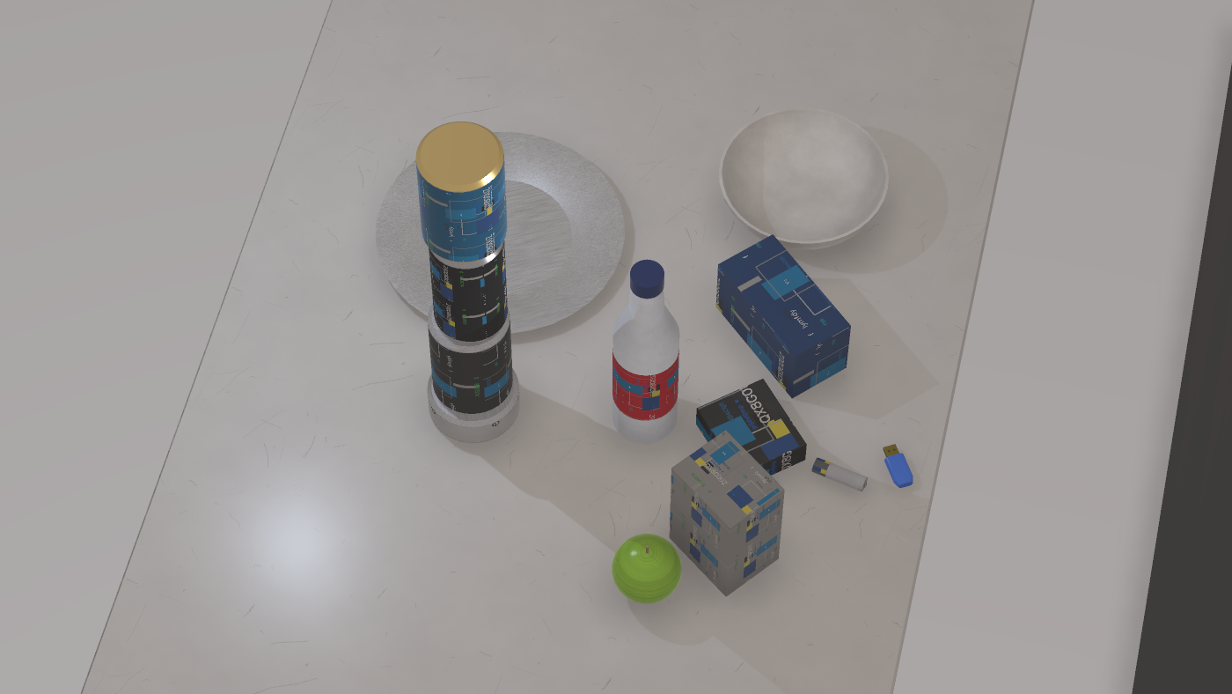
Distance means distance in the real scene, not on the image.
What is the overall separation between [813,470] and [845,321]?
14.1 centimetres

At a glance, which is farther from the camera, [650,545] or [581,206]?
[581,206]

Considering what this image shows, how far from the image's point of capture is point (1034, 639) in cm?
377.4

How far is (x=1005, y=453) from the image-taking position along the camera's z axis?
154.23 inches

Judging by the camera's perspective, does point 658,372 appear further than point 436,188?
Yes

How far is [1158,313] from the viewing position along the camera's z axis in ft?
13.230

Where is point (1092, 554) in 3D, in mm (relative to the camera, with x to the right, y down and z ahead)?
(567, 247, 3839)

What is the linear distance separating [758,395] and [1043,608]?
0.936 metres

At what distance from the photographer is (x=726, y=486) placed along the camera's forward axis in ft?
9.238

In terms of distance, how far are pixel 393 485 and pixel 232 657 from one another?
0.224m

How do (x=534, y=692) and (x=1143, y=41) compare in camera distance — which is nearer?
(x=534, y=692)

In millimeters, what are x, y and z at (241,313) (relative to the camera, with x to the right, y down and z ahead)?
(-356, -32, 3065)

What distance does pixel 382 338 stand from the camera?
3.049m

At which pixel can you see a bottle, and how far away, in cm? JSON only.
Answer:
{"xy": [645, 359], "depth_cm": 286.9}

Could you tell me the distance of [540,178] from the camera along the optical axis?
3145 mm

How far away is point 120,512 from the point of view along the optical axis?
12.692ft

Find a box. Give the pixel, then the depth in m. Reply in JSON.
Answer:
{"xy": [782, 315], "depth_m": 2.978}

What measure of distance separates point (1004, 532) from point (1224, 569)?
3.856 feet

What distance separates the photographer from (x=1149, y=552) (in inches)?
151.19
